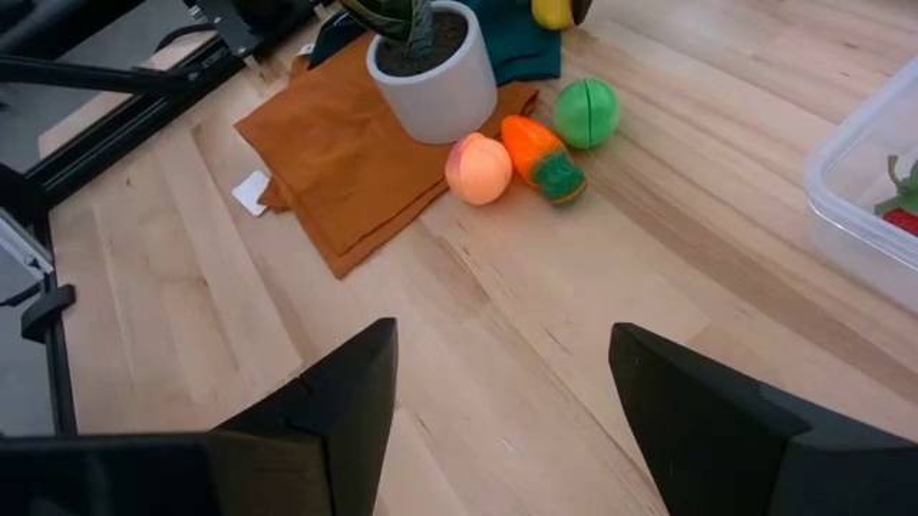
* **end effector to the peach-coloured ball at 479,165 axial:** 0.24 metres.
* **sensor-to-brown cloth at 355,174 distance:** 0.42 metres.
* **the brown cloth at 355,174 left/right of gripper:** Left.
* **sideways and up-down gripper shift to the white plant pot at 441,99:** Left 0.02 metres; up 0.05 metres.
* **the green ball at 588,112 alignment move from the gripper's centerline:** Right 0.08 metres; up 0.04 metres.
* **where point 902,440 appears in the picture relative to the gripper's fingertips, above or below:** Below.
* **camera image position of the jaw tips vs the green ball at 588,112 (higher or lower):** Lower.
